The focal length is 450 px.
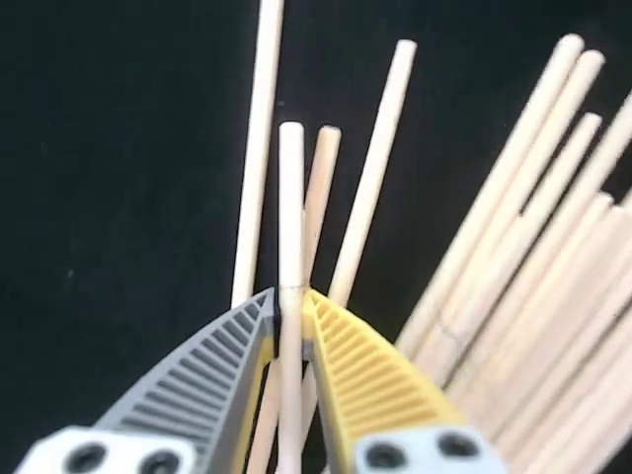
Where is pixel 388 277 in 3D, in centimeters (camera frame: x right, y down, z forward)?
(2.5, 1.4, 13.5)

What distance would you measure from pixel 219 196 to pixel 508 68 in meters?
0.086

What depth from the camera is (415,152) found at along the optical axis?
126 millimetres

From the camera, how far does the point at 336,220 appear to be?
13.2 cm

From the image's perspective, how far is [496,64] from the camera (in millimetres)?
121

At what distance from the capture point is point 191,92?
0.123 meters

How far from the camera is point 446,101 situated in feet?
0.403

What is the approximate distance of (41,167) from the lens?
0.128 m

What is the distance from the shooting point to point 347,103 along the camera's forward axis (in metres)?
0.124

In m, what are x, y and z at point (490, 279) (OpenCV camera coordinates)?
(0.054, 0.014, 0.131)

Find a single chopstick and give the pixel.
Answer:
[291, 197]

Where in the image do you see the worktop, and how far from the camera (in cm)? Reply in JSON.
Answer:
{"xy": [119, 148], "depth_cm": 12.7}

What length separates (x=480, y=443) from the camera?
74 mm

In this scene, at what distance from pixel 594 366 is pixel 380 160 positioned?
9.1 centimetres

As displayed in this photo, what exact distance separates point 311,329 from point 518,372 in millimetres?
68

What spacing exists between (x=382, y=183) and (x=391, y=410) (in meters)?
0.065
